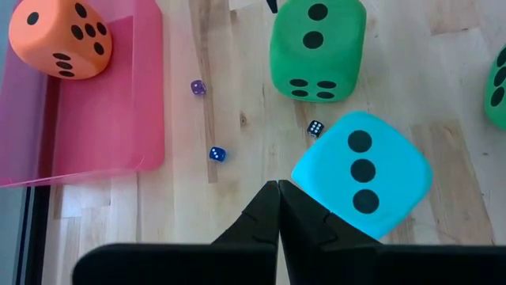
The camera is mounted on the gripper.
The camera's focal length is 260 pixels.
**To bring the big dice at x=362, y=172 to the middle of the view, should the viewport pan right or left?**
Right.

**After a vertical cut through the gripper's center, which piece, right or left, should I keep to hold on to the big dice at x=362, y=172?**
Right.

